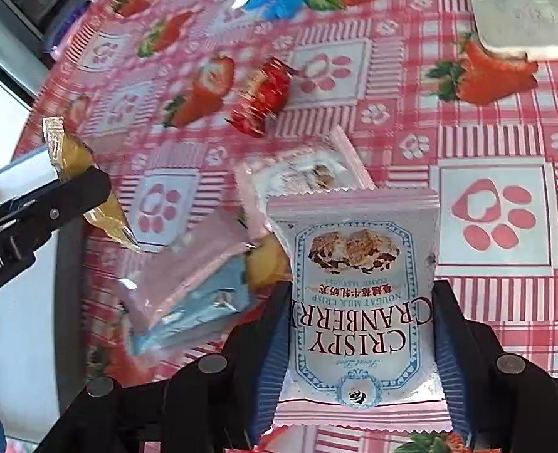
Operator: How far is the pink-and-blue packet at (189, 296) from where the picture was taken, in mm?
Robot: 226 mm.
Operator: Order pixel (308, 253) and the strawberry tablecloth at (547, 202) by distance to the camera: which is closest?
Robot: Pixel (308, 253).
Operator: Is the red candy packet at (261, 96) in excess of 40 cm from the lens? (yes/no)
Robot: No.
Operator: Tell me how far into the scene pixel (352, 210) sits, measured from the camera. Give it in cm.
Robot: 12.5 cm.
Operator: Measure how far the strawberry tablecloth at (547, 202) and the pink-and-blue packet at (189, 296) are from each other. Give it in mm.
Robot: 212 mm.
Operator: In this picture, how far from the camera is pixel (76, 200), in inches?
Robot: 6.7 in.
